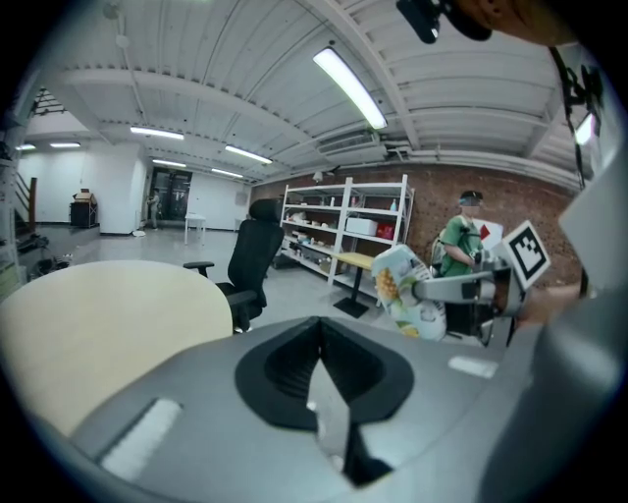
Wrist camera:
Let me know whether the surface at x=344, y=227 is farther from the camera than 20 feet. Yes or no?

no

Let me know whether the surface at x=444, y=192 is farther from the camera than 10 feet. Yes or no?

no

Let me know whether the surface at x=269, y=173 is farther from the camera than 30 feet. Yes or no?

no

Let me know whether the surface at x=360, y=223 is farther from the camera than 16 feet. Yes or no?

no

